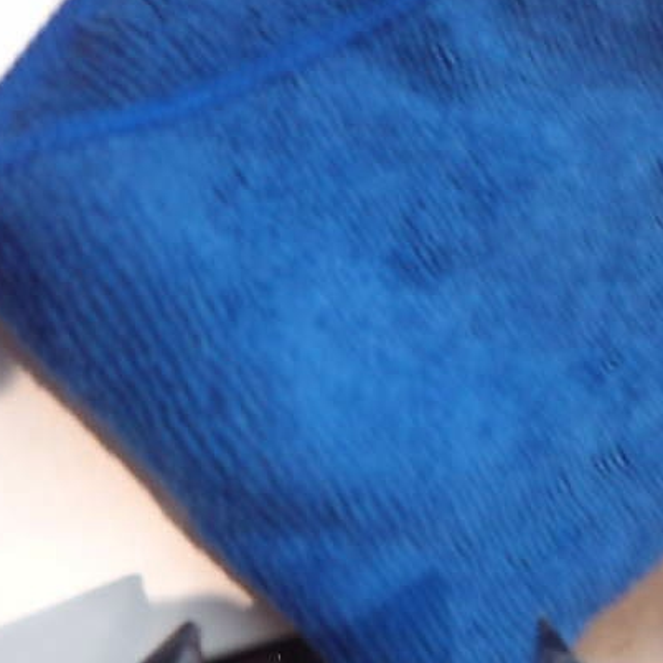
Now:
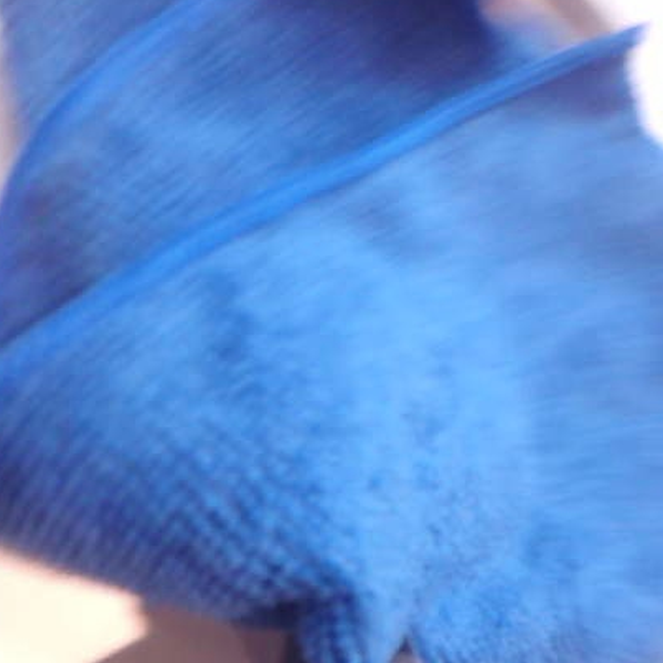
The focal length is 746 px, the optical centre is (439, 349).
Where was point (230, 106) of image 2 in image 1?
out of view
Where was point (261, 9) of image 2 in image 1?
out of view
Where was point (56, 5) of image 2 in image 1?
out of view
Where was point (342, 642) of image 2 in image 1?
moved
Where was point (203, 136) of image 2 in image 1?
out of view
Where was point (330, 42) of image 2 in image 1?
out of view
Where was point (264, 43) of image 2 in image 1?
out of view
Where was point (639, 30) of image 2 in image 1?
out of view
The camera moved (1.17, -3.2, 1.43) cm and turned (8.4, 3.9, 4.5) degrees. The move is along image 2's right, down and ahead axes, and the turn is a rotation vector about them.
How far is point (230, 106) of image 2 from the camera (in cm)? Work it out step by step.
In image 1: out of view, so can't triangulate
Depth by eye ≈ 12.2 cm
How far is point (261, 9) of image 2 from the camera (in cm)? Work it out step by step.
In image 1: out of view, so can't triangulate
Depth by eye ≈ 13.0 cm
